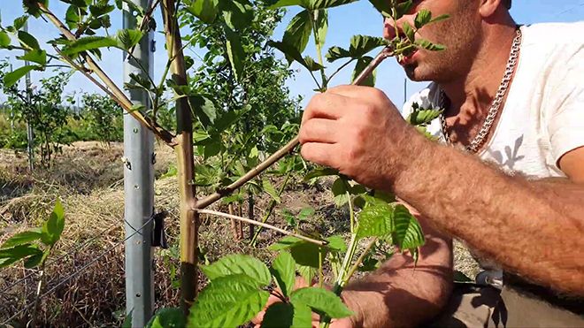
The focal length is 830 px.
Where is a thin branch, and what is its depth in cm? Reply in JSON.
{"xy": [287, 146], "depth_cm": 75.7}
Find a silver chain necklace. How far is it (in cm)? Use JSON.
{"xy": [494, 104], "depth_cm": 113.1}
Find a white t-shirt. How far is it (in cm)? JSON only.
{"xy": [535, 103], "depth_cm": 107.2}
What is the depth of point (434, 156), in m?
0.830
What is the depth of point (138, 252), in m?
1.019
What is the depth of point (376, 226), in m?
0.718
